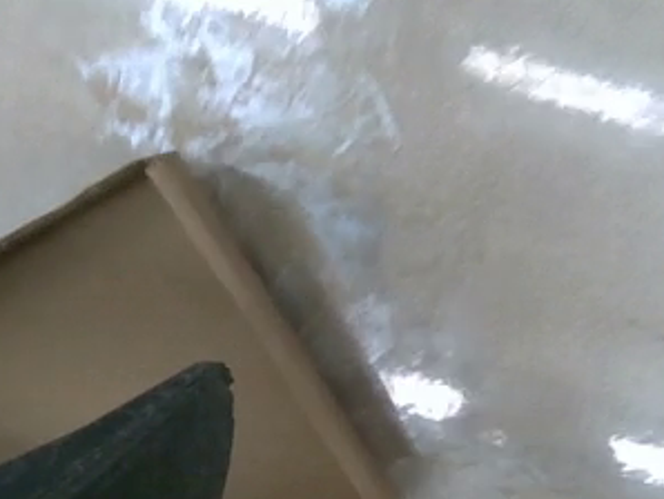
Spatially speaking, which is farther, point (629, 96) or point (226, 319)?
point (226, 319)

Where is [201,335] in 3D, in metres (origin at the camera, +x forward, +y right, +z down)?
(0.285, -0.040, 0.027)

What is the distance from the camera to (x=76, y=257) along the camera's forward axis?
0.287 meters

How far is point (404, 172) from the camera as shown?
0.268 metres

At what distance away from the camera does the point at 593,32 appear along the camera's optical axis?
25.2cm

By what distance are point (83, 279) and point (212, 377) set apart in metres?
0.157

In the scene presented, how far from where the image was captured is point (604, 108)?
0.254 m

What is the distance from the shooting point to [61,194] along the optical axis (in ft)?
0.952

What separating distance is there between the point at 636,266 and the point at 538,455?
0.221 feet

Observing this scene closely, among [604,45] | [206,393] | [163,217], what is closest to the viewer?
[206,393]

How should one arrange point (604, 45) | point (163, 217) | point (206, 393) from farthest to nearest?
point (163, 217) → point (604, 45) → point (206, 393)

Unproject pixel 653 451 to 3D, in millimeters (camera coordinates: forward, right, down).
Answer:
(262, 101, 63)

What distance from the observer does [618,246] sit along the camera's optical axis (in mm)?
258

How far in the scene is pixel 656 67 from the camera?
0.250 m

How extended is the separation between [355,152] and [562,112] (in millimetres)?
64

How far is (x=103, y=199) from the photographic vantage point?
0.930 feet

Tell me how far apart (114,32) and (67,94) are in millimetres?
24

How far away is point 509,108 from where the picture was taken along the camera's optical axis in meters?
0.260

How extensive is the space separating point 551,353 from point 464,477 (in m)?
0.049

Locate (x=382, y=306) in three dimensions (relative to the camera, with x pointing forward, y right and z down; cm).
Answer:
(27.4, 1.6, 1.8)

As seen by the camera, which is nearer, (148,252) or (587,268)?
(587,268)

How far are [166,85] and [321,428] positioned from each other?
0.116 meters

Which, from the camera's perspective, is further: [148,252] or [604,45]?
[148,252]
